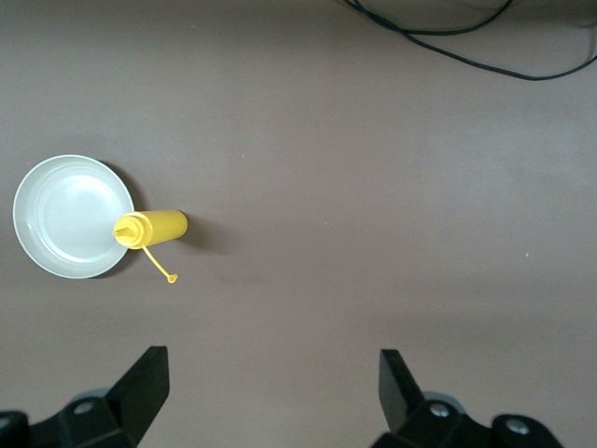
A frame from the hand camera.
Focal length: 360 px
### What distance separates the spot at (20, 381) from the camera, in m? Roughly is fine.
The spot at (20, 381) has a depth from the camera of 0.62 meters.

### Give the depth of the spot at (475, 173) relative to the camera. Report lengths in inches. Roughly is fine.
From where the picture was taken, the spot at (475, 173) is about 22 inches away.

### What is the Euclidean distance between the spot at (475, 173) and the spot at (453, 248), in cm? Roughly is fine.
The distance from the spot at (475, 173) to the spot at (453, 248) is 12 centimeters.

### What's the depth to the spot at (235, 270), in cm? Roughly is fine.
The camera is separated from the spot at (235, 270) by 59 centimeters.

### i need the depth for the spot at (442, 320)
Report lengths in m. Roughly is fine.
The range from the camera to the spot at (442, 320) is 0.59 meters.

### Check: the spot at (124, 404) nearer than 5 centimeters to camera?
nope

